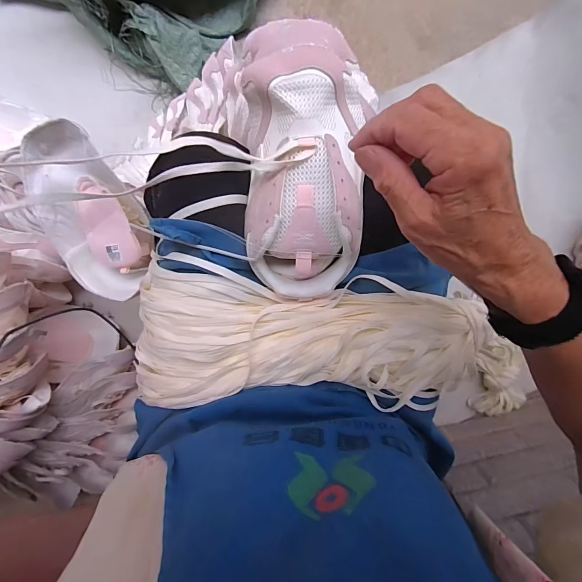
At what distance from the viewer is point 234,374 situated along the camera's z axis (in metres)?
0.372

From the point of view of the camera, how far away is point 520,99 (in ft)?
2.430

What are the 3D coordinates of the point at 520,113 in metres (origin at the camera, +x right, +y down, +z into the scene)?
(0.490, -0.379, 0.746)

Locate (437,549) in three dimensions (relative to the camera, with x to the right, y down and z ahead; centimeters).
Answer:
(8.8, 15.5, 20.3)

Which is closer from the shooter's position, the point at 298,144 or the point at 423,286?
the point at 298,144

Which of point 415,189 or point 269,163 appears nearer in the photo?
point 415,189

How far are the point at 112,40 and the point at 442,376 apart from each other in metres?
0.834

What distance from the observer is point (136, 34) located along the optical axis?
0.669 meters

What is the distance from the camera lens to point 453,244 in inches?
7.66

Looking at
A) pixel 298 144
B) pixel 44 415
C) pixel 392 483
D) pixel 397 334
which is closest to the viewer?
pixel 392 483

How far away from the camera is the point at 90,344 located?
785 mm

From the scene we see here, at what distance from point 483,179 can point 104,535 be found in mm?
335

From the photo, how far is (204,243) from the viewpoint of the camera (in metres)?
0.337

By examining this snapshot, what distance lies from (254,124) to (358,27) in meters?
0.579

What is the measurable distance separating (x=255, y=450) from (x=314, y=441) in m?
0.052

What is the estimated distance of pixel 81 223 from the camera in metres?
0.470

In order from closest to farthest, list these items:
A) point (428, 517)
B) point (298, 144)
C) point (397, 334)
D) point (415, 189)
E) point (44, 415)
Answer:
point (415, 189), point (428, 517), point (298, 144), point (397, 334), point (44, 415)

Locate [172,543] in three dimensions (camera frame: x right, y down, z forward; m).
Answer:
(-0.078, 0.167, 0.220)

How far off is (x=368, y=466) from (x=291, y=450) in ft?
0.210

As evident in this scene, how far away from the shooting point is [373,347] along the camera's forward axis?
345 millimetres

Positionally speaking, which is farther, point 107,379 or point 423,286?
point 107,379

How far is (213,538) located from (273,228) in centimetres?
24.4

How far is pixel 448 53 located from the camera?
747mm
